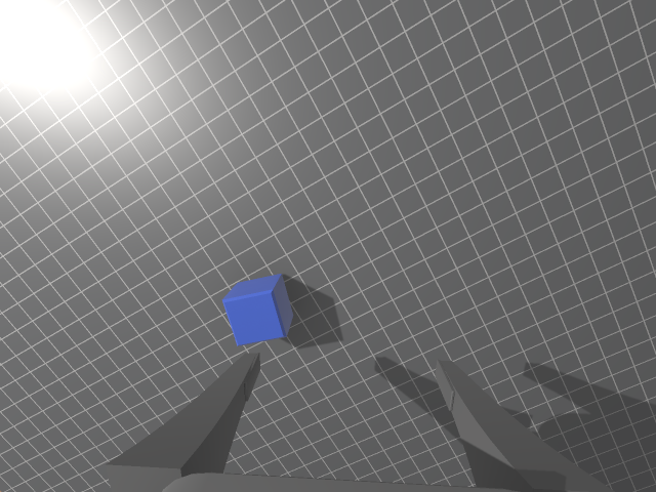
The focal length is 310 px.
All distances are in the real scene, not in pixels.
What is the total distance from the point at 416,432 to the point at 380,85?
261 mm

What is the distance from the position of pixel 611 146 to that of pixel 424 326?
0.166 m

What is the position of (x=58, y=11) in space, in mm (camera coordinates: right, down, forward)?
(-163, -142, 188)

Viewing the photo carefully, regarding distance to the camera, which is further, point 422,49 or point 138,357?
point 138,357

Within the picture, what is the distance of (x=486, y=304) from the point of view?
0.224 metres

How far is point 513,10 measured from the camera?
180 mm

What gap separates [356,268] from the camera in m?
0.221

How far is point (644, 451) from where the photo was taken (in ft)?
0.820

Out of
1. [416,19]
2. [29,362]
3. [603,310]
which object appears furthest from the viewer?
[29,362]

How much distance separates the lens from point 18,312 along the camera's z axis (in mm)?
239

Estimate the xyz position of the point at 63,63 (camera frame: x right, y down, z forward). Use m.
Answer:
(-0.167, -0.115, 0.195)

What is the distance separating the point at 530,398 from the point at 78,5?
0.409m

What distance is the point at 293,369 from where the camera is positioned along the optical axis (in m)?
0.243

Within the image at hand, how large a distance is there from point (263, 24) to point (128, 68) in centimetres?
9.0

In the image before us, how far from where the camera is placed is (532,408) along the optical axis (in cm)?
24.4

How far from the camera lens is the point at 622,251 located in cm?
21.2

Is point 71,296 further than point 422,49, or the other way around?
point 71,296
